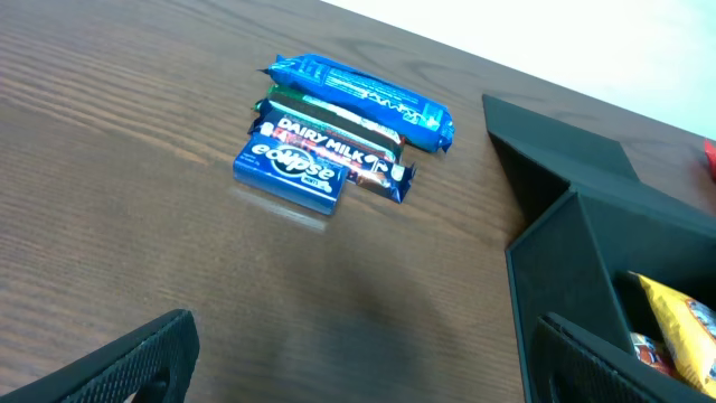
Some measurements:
The distance from the camera to point column 302, row 72 comes out to 32 cm.
Measured from the camera, point column 665, row 35 is 50 cm away.
Looking through the camera, point column 329, row 147 is about 30 cm away.
